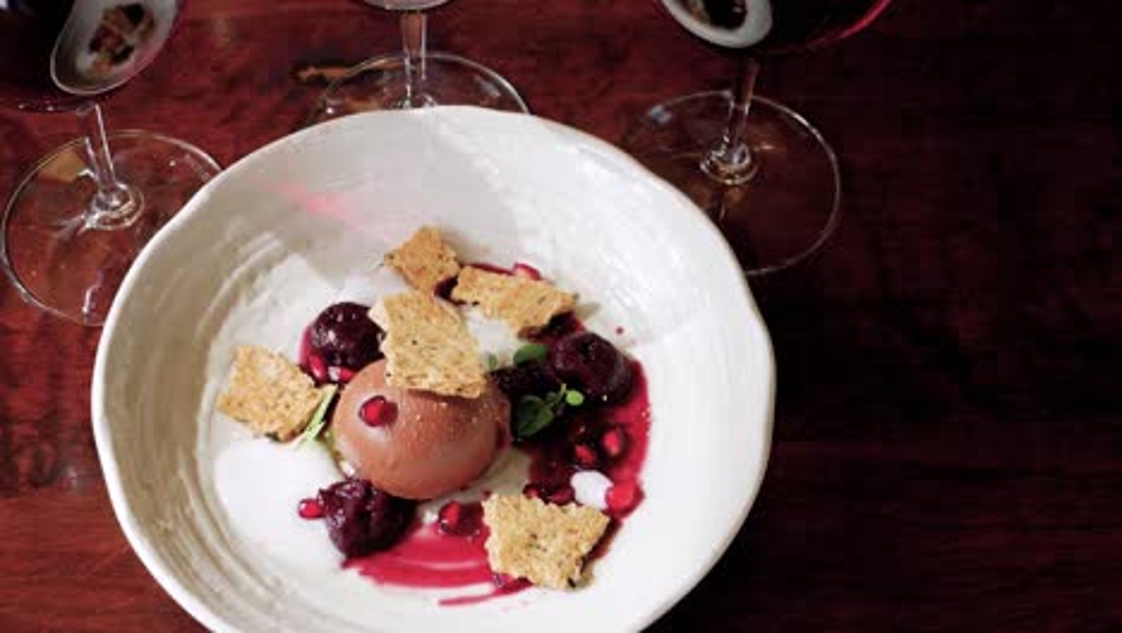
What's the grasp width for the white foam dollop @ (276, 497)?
50 millimetres
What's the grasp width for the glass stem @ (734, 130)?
8 millimetres
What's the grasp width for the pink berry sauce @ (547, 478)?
102 millimetres
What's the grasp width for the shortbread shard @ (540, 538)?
34 millimetres
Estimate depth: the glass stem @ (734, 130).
855 millimetres
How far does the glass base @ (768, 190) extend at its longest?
83 millimetres
